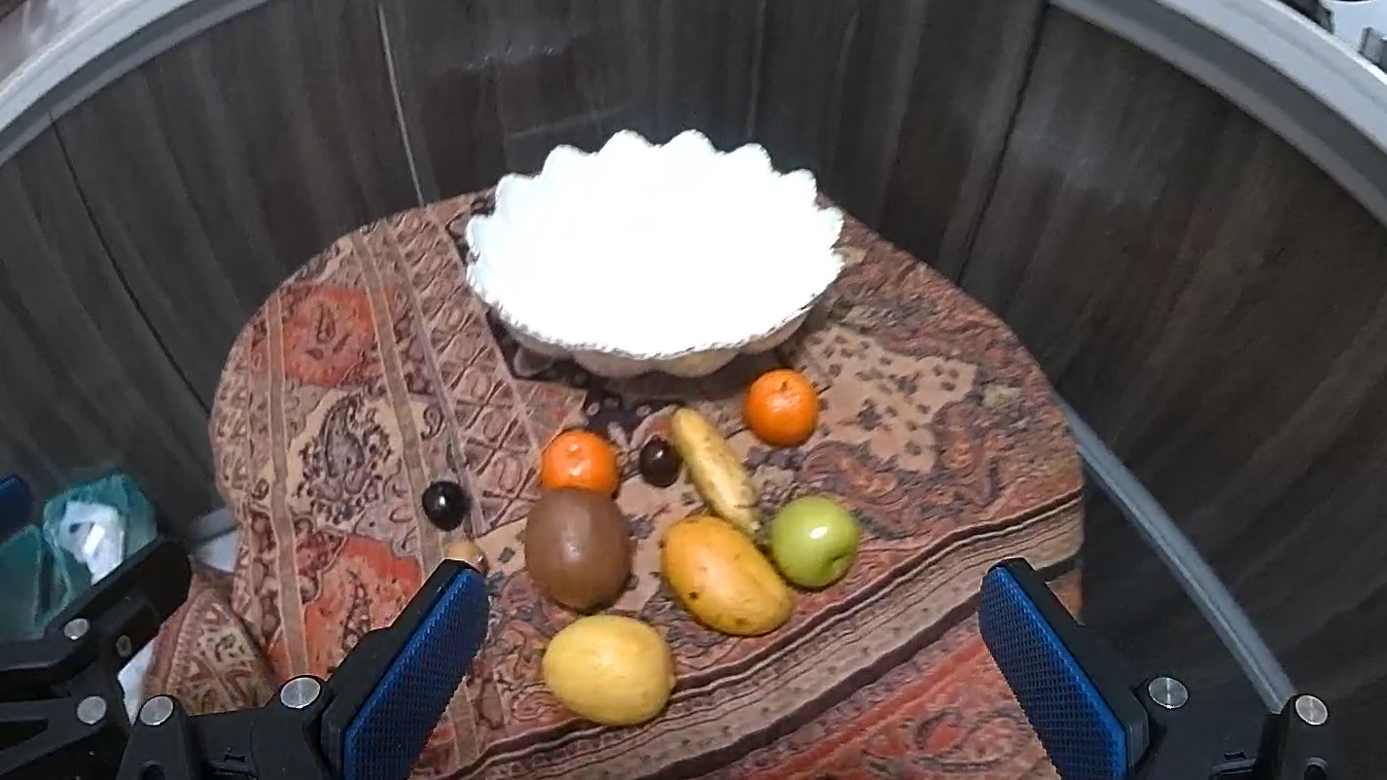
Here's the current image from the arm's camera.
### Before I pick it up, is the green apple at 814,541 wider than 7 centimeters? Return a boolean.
false

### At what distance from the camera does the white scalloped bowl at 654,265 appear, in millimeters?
492

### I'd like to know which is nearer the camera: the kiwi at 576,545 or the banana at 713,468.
kiwi

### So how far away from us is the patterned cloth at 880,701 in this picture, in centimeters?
27.4

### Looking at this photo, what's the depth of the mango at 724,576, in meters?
0.292

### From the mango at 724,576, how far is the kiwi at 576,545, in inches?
3.0

